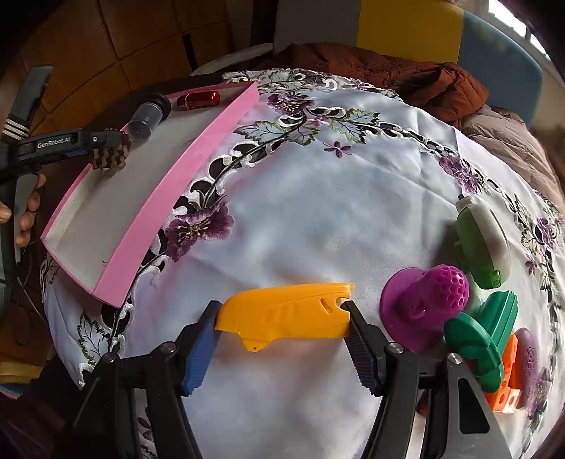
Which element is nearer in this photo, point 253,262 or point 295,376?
point 295,376

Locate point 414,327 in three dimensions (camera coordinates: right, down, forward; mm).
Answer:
(81, 48, 106)

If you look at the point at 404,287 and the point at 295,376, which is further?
the point at 404,287

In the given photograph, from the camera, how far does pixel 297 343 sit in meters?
0.112

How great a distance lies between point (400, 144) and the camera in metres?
0.190

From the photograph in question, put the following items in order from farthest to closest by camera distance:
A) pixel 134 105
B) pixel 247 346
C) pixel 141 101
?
pixel 134 105
pixel 141 101
pixel 247 346

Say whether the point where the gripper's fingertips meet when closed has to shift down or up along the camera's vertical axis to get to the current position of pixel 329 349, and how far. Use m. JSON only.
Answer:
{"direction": "down", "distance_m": 0.020}

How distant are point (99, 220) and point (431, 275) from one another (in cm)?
28.7

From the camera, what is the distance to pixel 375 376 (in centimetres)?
6.2

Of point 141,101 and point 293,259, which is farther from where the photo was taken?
point 141,101

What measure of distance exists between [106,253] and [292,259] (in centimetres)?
16.5

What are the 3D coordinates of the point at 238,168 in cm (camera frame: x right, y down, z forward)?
(-4.0, -7.3, 18.9)

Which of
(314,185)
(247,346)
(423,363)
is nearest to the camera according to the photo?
(423,363)

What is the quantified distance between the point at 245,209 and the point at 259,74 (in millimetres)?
297

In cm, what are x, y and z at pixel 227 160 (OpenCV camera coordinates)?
(-5.0, -8.1, 19.0)

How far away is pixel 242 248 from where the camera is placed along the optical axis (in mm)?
140

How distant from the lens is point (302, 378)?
0.102 m

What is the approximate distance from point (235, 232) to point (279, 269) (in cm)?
4.1

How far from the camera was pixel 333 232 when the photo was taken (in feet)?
0.472

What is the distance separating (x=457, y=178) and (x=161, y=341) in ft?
0.997

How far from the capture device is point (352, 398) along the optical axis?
0.310ft

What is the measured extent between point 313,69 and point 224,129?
423mm

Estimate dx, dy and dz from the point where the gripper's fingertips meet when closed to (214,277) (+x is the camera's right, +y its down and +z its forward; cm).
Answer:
(-4.3, -1.7, 0.2)

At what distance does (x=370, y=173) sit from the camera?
169 mm

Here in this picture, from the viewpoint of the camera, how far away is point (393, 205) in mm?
154

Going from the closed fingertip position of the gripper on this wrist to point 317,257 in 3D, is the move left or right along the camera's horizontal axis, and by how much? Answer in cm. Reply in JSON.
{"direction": "right", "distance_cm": 2.2}

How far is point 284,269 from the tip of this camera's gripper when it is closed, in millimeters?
23
